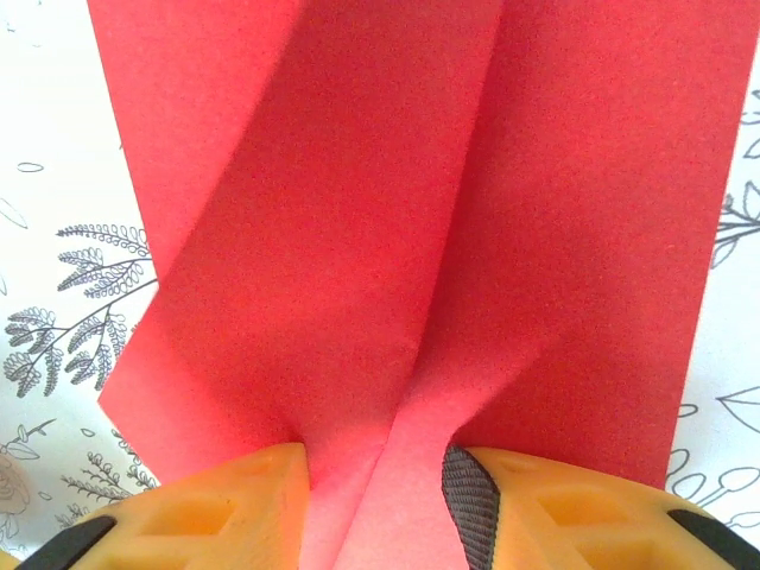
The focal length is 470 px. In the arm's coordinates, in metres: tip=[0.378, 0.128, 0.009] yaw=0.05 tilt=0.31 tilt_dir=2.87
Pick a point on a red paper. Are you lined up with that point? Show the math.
Red paper: pixel (431, 216)
Spot straight below the gripper: (389, 461)
Error right in the image ≈ 0.008 m
Error up in the image ≈ 0.050 m
Image right, in the arm's axes = (cos(yaw), sin(yaw)) = (cos(0.05), sin(0.05)) = (0.999, 0.050)
Image up, in the arm's axes = (-sin(yaw), cos(yaw)) = (-0.050, 0.999)
Move = error right · image right + error up · image up = 0.008 · (0.999, 0.050) + 0.050 · (-0.050, 0.999) = (0.005, 0.050) m
Target = tip + move = (0.378, 0.128) + (0.005, 0.050) = (0.383, 0.178) m
Distance to move = √(0.005² + 0.050²) = 0.050 m
Lined up (within 0.02 m)? 0.050 ≥ 0.02, so no
